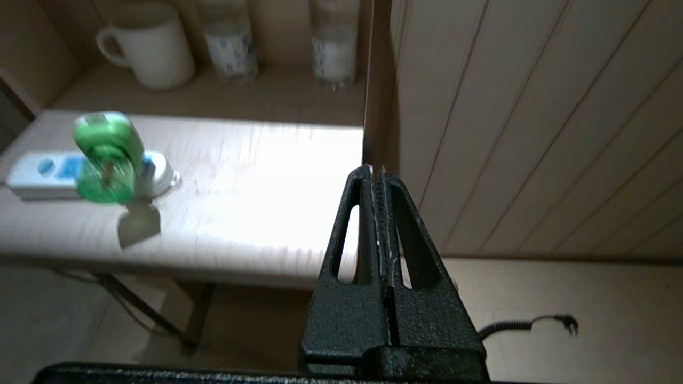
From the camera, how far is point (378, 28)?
1.191 ft

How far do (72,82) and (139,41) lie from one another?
183 millimetres

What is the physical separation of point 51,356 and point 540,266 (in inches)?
57.78

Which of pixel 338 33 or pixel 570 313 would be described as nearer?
pixel 338 33

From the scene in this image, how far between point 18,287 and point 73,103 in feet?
2.661

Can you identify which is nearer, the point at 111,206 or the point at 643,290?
the point at 111,206

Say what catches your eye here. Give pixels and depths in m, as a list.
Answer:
- bright white tabletop (256, 187): 0.424 m
- long white plastic power strip (37, 178): 0.393 m

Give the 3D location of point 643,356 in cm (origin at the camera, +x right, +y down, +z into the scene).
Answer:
(88.1, 47.2, 99.2)

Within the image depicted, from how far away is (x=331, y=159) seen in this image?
453 millimetres

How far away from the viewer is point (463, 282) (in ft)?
3.662

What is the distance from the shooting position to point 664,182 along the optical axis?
762 millimetres

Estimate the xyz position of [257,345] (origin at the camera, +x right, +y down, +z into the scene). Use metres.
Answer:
(-0.248, 0.443, 1.007)

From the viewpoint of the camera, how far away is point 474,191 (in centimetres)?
86.2

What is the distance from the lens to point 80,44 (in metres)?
0.571

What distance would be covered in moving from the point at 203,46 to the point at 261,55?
9.6cm

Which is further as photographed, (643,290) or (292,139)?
(643,290)

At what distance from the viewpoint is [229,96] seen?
0.535 m

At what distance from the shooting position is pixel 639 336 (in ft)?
3.361
